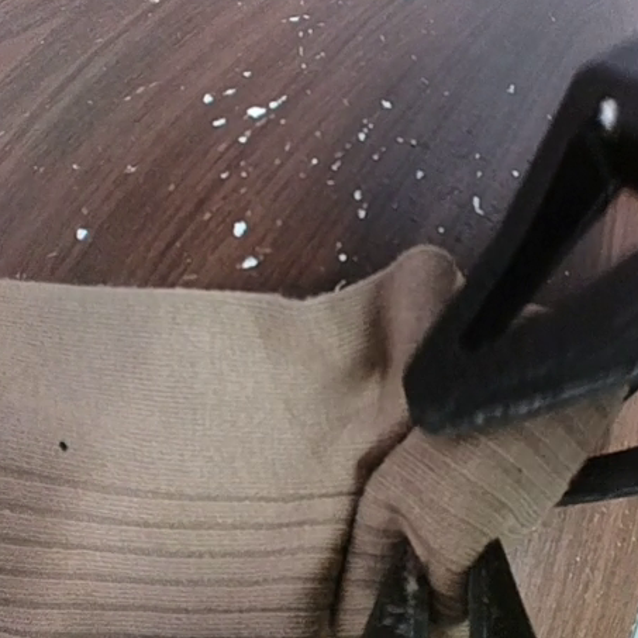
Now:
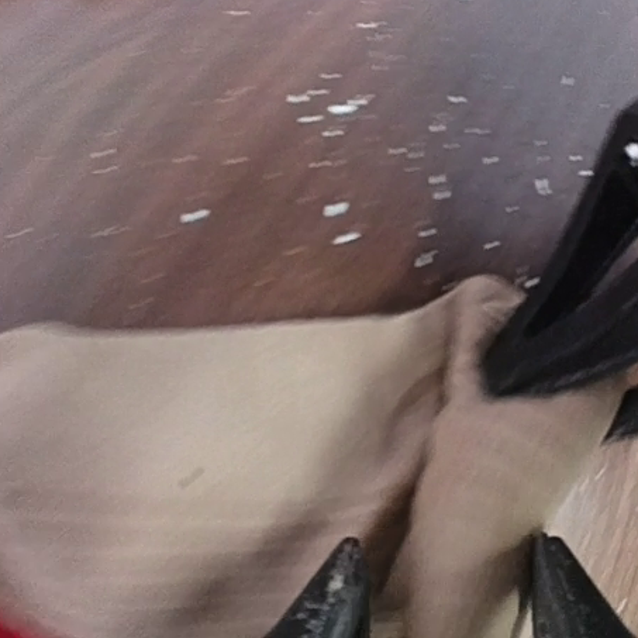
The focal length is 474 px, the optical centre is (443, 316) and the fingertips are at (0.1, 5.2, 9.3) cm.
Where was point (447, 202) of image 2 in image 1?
[369, 221]
